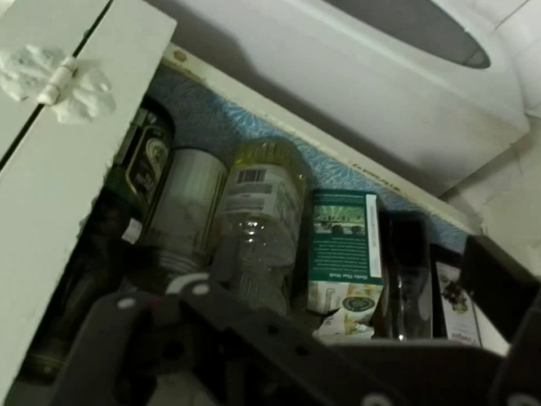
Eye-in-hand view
Q1. What is the depth value of the green-and-white paper carton near [341, 242]?
A. 24.9 cm
B. 108.1 cm
C. 66.3 cm
D. 40.7 cm
A1. D

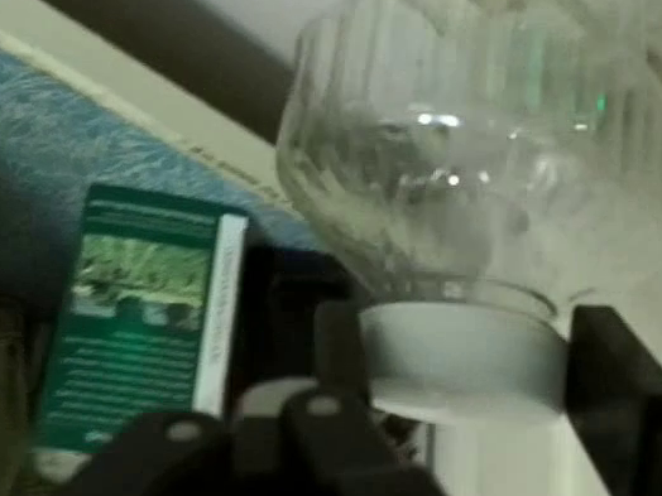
Q2. What is the depth value of pixel [126, 150]?
A. 35.9 cm
B. 70.1 cm
C. 18.4 cm
D. 9.4 cm
A2. A

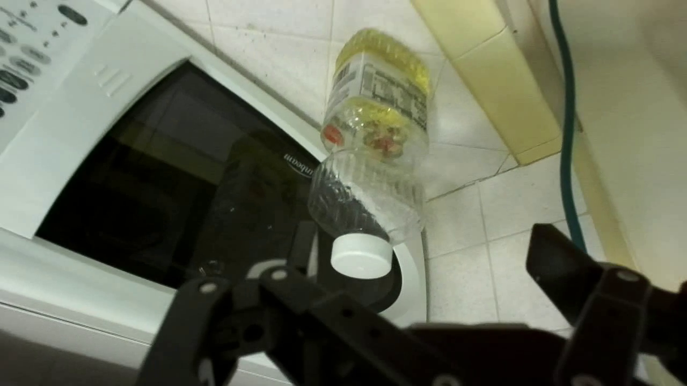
Q3. What is the depth value of the bottle near [375, 124]?
A. 113.2 cm
B. 59.3 cm
C. 31.1 cm
D. 16.3 cm
A3. C

